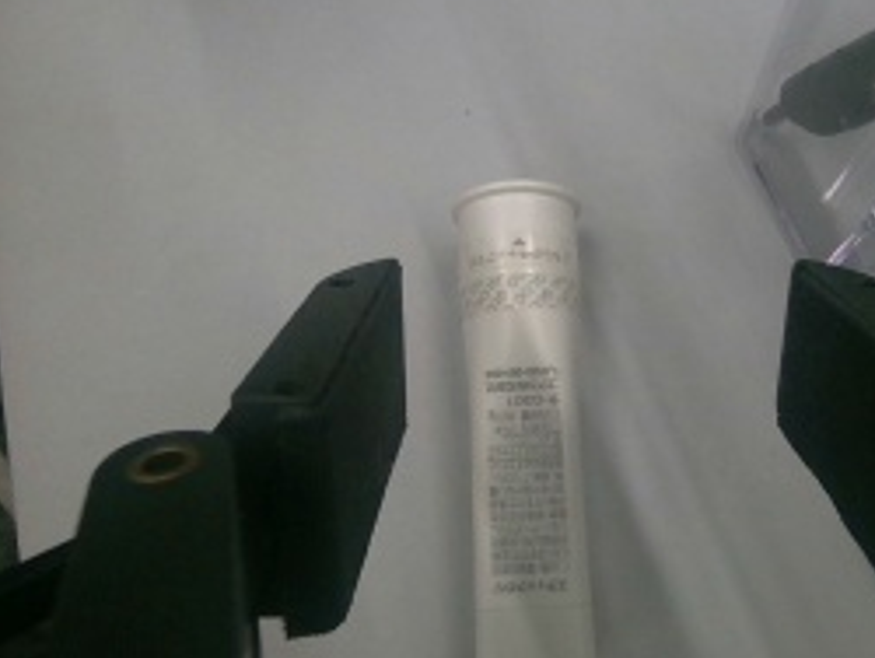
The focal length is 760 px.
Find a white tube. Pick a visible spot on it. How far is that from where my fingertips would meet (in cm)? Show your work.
Where the fingertips would meet: pixel (573, 324), depth ~ 11.2 cm
White tube: pixel (526, 425), depth ~ 13.4 cm
Forward = object depth - fingertip depth = 13.4 - 11.2 = 2.2 cm
Right of the fingertips ~ -0.6 cm
Down from the fingertips ~ 1.9 cm
Total distance = sqrt(forward**2 + right**2 + down**2) = sqrt(2.2**2 + (-0.6)**2 + 1.9**2) = 3.0 cm
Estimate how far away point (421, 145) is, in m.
0.181
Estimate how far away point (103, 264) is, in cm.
17.2
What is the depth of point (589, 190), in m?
0.175
